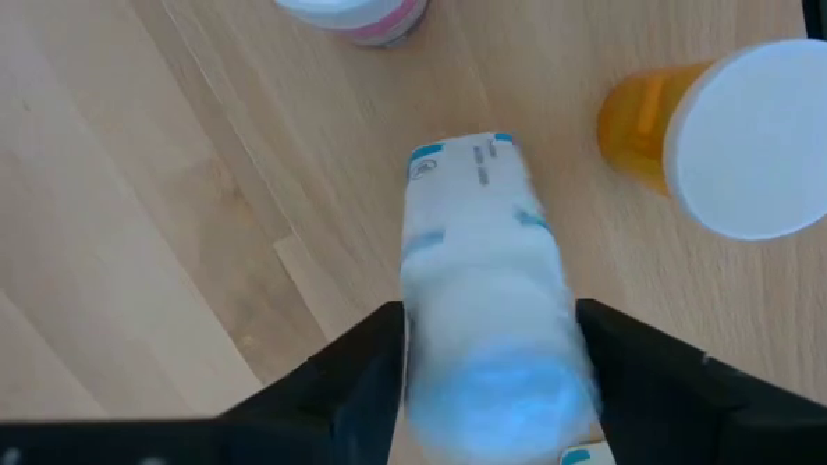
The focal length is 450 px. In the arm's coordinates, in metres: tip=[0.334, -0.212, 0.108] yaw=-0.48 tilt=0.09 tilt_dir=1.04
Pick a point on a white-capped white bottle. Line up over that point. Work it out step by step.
White-capped white bottle: pixel (499, 391)
Going straight down, the gripper lands at: (486, 326)
Error right in the image ≈ 0.000 m
Error up in the image ≈ 0.001 m
Image right, in the arm's axes = (cos(yaw), sin(yaw)) = (cos(-0.48), sin(-0.48)) = (0.887, -0.462)
Image up, in the arm's axes = (-sin(yaw), cos(yaw)) = (0.462, 0.887)
Move = error right × image right + error up × image up = 0.000 × (0.887, -0.462) + 0.001 × (0.462, 0.887) = (0.000, 0.001) m
New position = tip + move = (0.334, -0.212) + (0.000, 0.001) = (0.334, -0.211) m
Distance to move = √(0.000² + 0.001²) = 0.001 m
Lined up already (within 0.02 m)? 0.001 < 0.02, so yes
